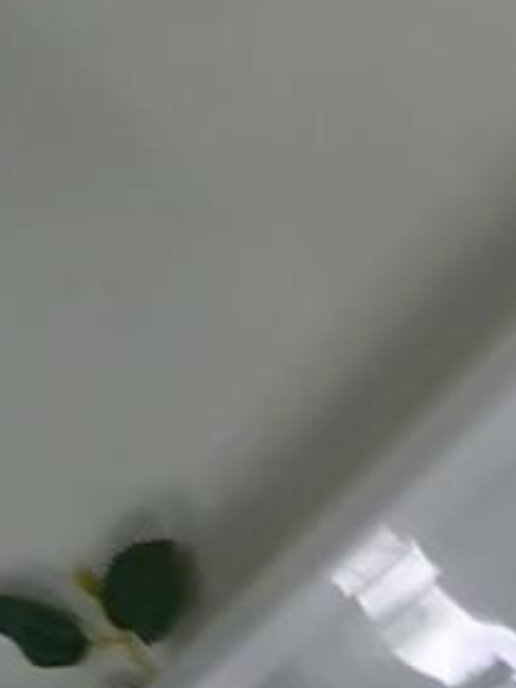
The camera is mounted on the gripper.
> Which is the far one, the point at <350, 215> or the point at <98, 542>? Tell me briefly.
The point at <98, 542> is farther.
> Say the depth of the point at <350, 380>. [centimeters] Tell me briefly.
I'd say 27.8 cm.
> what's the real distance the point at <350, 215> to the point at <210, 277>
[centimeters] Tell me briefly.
~4.4 cm
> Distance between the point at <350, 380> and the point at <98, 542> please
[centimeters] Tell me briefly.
I get 10.4 cm.
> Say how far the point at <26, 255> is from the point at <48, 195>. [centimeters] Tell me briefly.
Straight line: 2.0 cm.
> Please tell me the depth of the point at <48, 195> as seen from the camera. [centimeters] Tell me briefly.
Approximately 27.9 cm.
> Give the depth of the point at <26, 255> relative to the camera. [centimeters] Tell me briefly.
28.8 cm.
